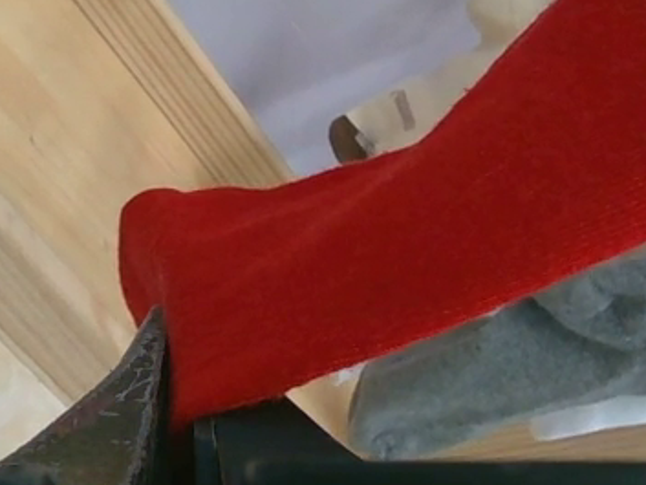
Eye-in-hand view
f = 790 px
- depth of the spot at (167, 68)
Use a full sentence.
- From the viewpoint of this photo, the spot at (167, 68) is 519 mm away.
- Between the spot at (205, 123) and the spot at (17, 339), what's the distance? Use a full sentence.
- Taking depth into account, the spot at (205, 123) and the spot at (17, 339) are 226 mm apart.
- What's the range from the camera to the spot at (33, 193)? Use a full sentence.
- The spot at (33, 193) has a depth from the camera of 411 mm.
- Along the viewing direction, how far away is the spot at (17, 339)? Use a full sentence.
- The distance between the lens and the spot at (17, 339) is 368 mm.
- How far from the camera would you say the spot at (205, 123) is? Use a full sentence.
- From where the picture was taken, the spot at (205, 123) is about 541 mm away.
